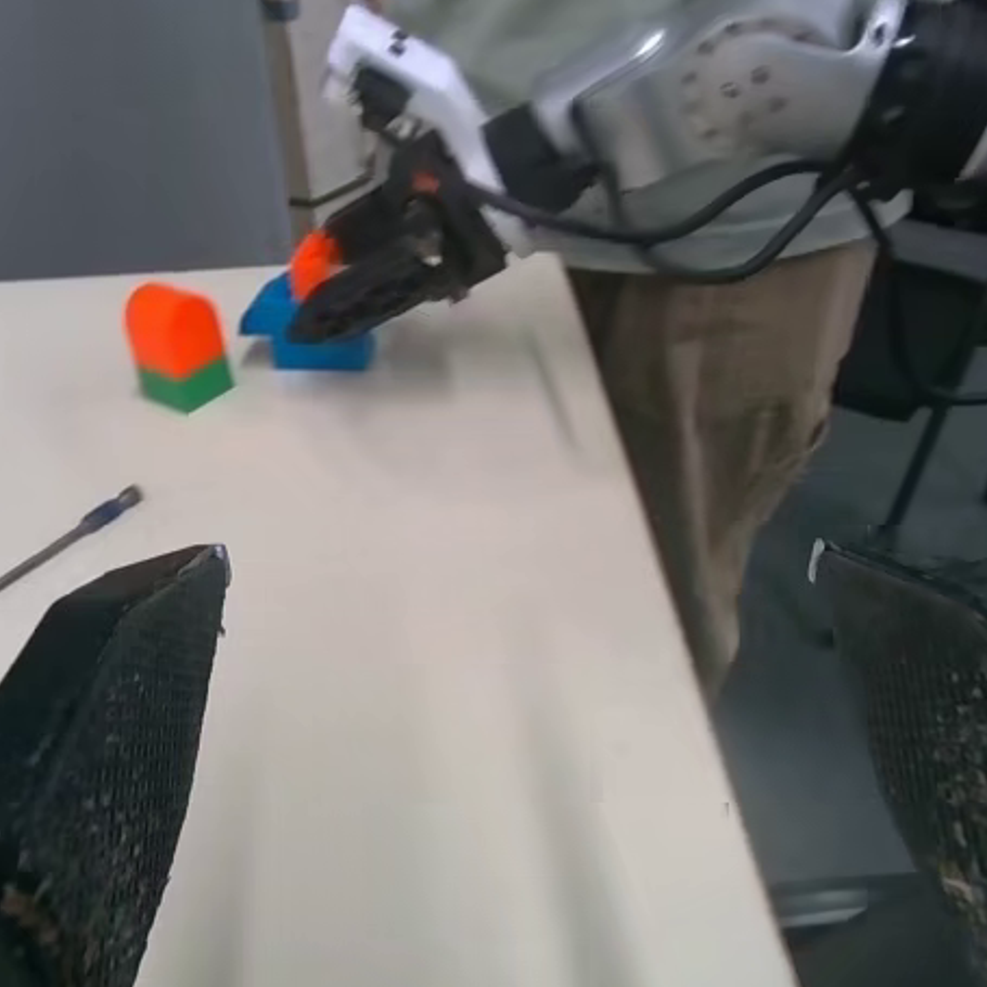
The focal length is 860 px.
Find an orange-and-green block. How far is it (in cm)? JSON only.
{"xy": [174, 326], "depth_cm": 37.5}
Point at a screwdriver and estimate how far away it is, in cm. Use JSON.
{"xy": [116, 506], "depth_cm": 33.4}
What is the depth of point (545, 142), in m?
0.336
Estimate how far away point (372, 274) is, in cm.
35.6
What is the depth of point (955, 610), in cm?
7.5
